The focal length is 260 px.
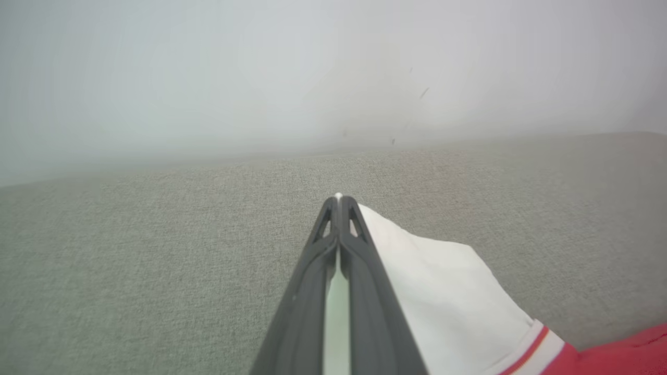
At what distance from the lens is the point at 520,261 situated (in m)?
0.18

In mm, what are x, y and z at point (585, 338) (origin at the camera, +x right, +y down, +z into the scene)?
(160, 89, 151)

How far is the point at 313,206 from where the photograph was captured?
205 millimetres

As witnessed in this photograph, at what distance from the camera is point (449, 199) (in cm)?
22.4

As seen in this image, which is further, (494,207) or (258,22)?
(258,22)

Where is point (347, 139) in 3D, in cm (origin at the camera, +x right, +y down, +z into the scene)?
(2.2, -9.8, 41.8)

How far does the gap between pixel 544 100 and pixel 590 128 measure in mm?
206

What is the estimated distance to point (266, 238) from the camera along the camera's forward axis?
180 millimetres

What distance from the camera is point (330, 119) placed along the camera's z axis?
0.38 metres

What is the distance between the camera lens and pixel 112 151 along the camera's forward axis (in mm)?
335

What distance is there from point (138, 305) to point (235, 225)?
74mm

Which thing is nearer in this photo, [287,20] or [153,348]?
[153,348]

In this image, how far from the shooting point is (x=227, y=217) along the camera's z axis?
19.2 centimetres

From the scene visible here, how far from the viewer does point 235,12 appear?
0.845 ft

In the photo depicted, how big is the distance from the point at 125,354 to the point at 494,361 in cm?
20.2

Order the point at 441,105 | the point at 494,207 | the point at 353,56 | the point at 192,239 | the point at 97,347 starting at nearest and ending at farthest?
the point at 97,347 → the point at 192,239 → the point at 494,207 → the point at 353,56 → the point at 441,105

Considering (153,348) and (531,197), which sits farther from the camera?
(531,197)

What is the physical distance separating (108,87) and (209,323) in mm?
306

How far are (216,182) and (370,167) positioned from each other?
14.5 centimetres

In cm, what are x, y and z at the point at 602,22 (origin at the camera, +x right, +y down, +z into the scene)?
(41.1, -27.2, 35.4)

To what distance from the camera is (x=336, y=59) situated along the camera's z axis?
318mm

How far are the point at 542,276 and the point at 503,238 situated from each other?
0.04 m

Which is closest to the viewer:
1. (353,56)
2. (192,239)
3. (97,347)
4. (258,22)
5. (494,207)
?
(97,347)
